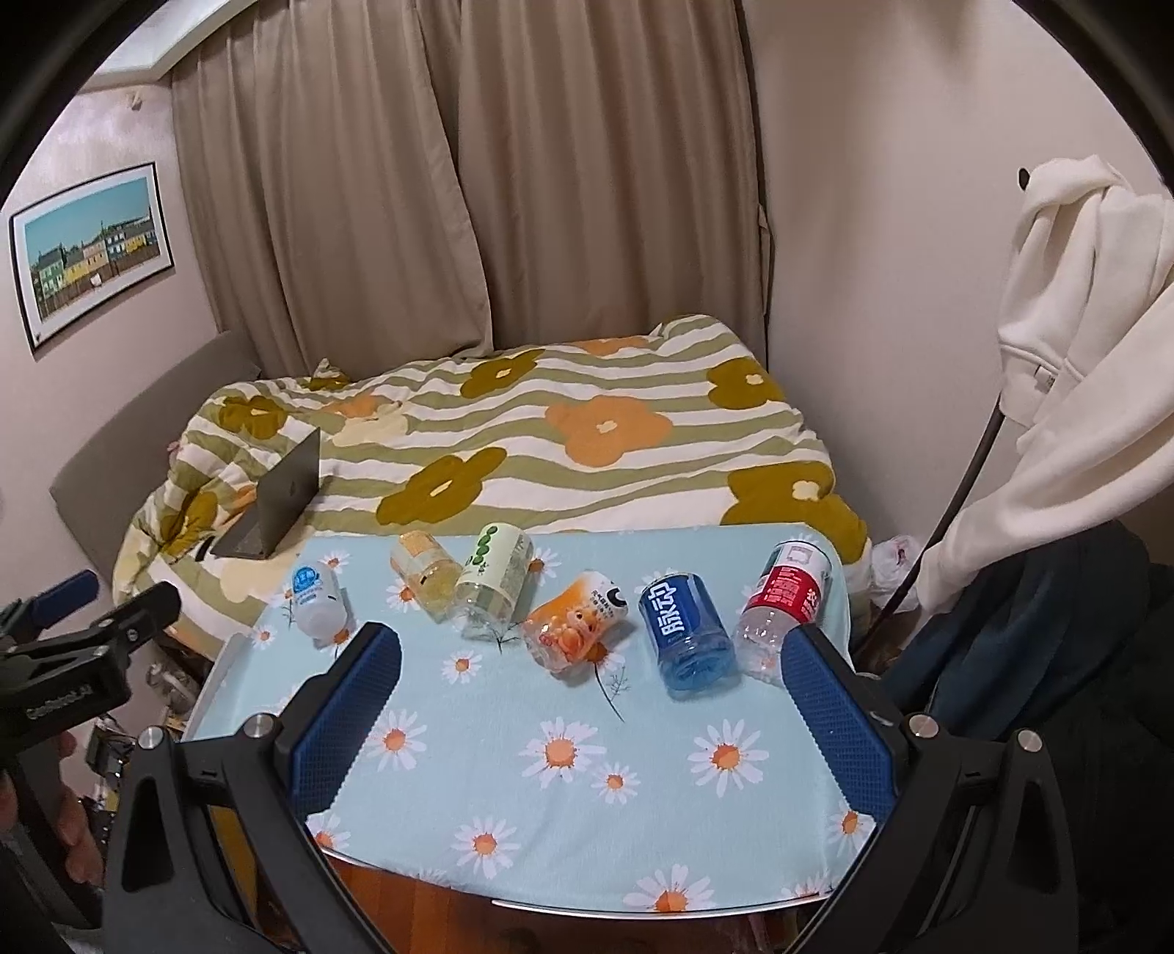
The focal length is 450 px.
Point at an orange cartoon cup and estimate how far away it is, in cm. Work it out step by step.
Position in the image: (564, 627)
Edge pixels: (556, 596), (593, 644)
Size in the image = √((593 - 556)² + (644 - 596)²) = 61 px
Real size ≈ 5.3 cm
Distance = focal length · real size / size in the image = 450 · 5.3 / 61 = 39.1 cm
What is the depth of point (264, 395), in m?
1.250
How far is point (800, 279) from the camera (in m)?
1.093
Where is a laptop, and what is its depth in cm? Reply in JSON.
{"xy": [287, 488], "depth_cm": 87.8}
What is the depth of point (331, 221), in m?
1.234
